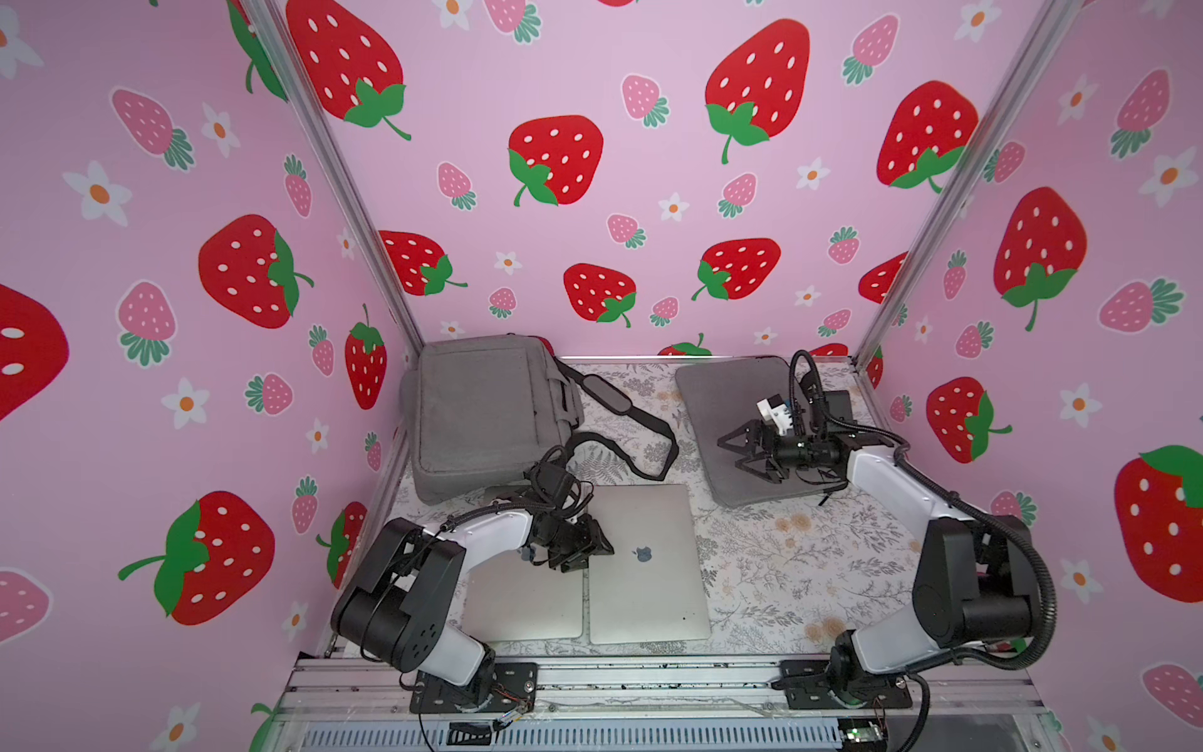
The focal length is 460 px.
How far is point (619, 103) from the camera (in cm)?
80.7
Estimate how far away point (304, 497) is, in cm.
80.1
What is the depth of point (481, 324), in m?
1.19
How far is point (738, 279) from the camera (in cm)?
110.0
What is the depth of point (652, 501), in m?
0.98
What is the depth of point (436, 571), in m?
0.46
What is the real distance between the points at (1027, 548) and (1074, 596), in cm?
36.9
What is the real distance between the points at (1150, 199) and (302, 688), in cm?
142.6
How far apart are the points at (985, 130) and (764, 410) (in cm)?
63.6
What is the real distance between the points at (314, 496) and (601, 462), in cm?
55.4
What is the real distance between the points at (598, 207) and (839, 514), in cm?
81.7
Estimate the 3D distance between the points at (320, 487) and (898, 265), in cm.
129.8
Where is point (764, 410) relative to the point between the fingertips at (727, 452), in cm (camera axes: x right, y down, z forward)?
6.5, -8.0, -1.1
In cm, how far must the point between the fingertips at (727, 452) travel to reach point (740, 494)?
14.5
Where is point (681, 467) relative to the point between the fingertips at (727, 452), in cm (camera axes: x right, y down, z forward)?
-6.5, 5.2, 16.8
